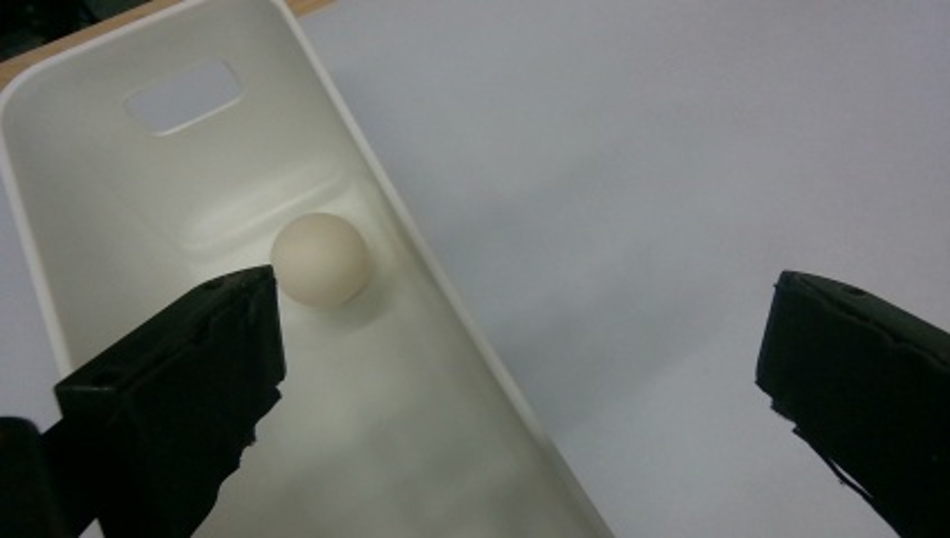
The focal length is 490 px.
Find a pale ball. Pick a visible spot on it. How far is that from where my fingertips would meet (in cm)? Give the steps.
Where the fingertips would meet: pixel (516, 301), depth ~ 11.4 cm
Pale ball: pixel (323, 261), depth ~ 17.6 cm
Ahead = object depth - fingertip depth = 17.6 - 11.4 = 6.2 cm
Right of the fingertips ~ -6.4 cm
Down from the fingertips ~ -1.0 cm
Total distance = sqrt(ahead**2 + right**2 + down**2) = sqrt(6.2**2 + (-6.4)**2 + (-1.0)**2) = 9.0 cm
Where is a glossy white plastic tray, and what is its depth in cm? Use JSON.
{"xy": [135, 225], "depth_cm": 20.1}
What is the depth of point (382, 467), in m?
0.195
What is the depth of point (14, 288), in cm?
23.4
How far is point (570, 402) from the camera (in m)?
0.202
